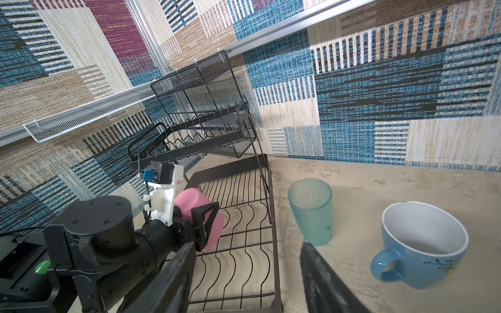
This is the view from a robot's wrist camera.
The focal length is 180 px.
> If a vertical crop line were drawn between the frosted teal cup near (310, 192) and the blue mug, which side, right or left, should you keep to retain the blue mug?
right
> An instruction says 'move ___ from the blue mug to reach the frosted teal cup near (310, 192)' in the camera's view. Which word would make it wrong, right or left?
right
